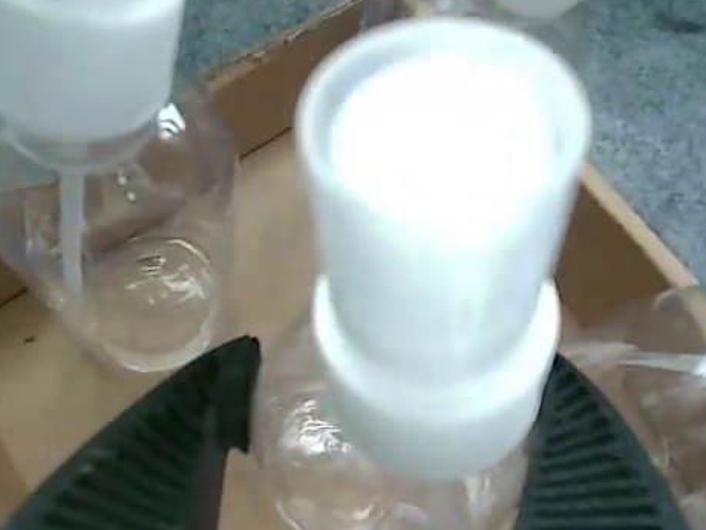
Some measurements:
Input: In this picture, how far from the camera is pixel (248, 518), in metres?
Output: Approx. 0.169 m.
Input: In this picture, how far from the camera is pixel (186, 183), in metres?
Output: Approx. 0.098 m.
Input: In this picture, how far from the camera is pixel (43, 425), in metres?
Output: Approx. 0.168 m.
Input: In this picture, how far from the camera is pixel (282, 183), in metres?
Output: Approx. 0.199 m.
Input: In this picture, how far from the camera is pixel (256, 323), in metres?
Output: Approx. 0.184 m.
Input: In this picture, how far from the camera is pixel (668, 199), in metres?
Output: Approx. 0.220 m.
